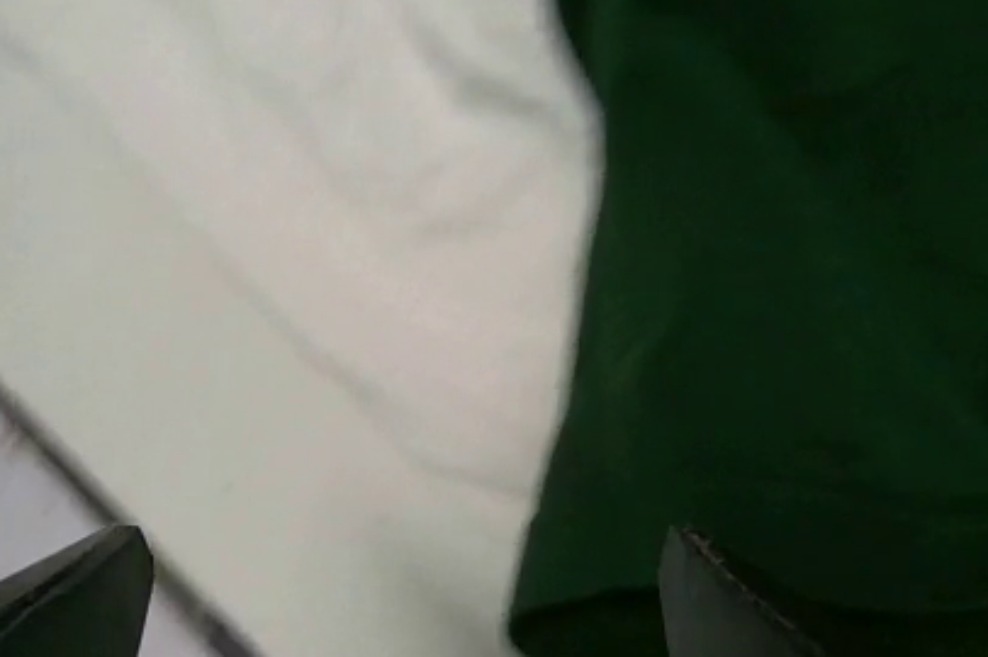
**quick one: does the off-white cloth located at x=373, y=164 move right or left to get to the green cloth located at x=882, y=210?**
right

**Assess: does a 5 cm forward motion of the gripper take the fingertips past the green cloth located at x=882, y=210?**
no

